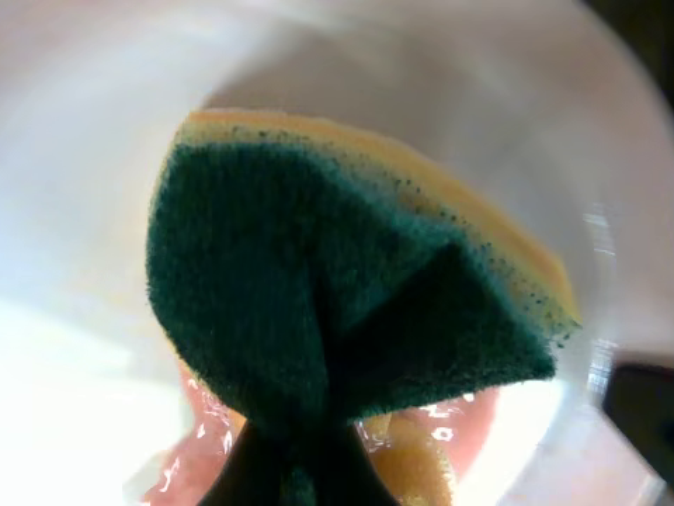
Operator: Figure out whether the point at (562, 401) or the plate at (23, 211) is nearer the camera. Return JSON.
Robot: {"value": "plate at (23, 211)"}
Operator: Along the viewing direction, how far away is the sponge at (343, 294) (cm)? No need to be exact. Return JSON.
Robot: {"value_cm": 9}
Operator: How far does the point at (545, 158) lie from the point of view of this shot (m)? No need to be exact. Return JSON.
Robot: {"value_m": 0.11}
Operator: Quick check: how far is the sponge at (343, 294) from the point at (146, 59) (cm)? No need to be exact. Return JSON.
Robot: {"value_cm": 6}
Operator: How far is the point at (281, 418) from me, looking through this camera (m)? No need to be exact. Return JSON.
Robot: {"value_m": 0.08}
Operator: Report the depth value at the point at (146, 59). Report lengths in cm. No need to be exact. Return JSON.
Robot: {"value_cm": 8}
